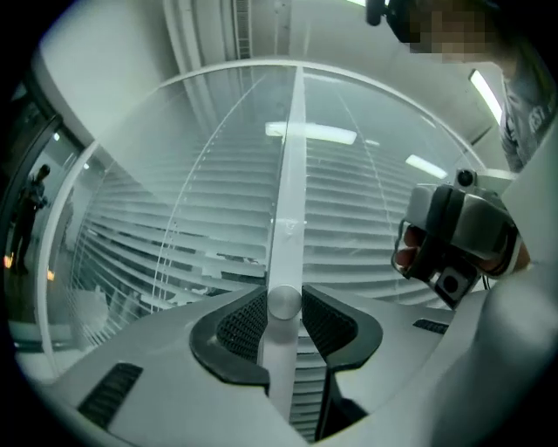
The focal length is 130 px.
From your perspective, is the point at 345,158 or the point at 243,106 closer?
the point at 345,158

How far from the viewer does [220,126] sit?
0.27 m

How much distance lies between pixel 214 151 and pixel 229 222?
0.17 meters

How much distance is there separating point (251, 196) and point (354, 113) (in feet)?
1.56

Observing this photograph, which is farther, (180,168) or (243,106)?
(243,106)

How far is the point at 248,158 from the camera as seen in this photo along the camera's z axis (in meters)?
0.22

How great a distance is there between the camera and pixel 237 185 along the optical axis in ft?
0.65

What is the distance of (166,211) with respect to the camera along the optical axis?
7.10 inches

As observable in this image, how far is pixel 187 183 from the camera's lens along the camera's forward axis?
0.20 m

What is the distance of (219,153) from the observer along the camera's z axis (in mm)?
230

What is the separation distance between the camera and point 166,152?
244 mm

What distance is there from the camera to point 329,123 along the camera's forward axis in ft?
0.97

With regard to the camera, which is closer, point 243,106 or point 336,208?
point 336,208

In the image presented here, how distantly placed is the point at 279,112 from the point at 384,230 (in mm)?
375

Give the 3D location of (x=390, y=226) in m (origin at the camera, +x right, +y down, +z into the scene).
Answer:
(0.182, 0.007, 0.182)

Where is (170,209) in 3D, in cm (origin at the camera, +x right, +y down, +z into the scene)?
(-18.4, -2.1, 18.1)

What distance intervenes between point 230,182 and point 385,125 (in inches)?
22.79
